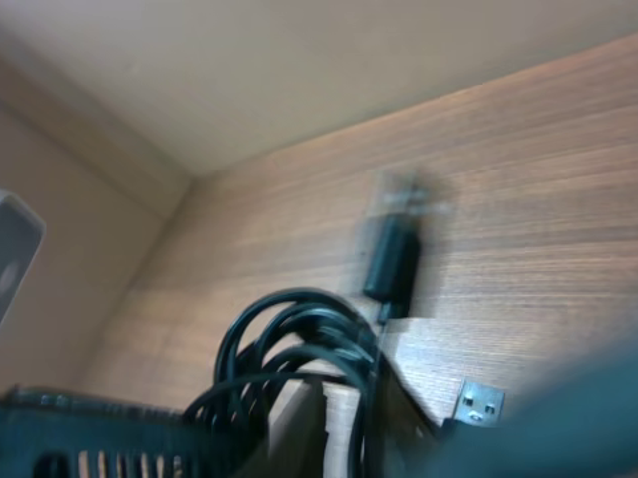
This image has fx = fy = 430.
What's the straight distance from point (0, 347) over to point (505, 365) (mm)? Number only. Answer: 765
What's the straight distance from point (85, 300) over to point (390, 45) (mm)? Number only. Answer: 678
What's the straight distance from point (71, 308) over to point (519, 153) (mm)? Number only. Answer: 767
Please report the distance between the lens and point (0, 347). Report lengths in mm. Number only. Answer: 716
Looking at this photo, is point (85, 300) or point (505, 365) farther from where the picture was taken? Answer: point (85, 300)
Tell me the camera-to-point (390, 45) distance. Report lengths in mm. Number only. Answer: 503
